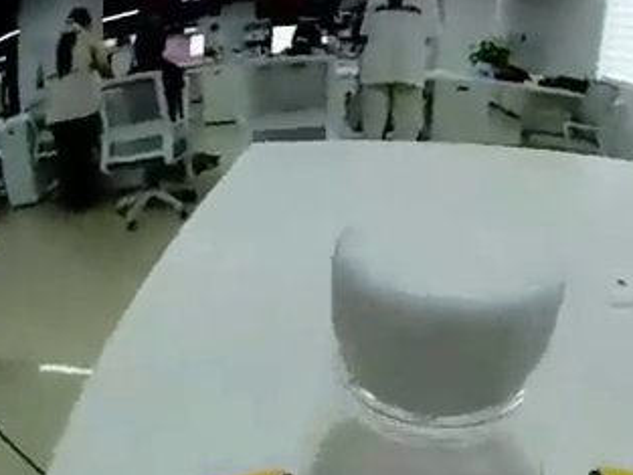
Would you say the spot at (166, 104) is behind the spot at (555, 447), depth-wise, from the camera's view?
yes
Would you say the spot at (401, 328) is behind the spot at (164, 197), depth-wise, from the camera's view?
no
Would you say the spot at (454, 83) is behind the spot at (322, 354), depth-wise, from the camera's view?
yes
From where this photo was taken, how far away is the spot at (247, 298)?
The spot at (247, 298) appears at a camera distance of 37.1 cm.
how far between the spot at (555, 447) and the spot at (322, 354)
The estimated distance from the spot at (322, 354) to the spot at (555, 447) is 16.9 cm.
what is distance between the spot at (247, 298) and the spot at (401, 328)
Straight-line distance, the spot at (247, 298) to the spot at (401, 328): 32.2 cm.
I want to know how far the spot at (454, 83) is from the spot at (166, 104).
Straight-line distance, the spot at (454, 83) to the spot at (166, 104): 195.3 cm.
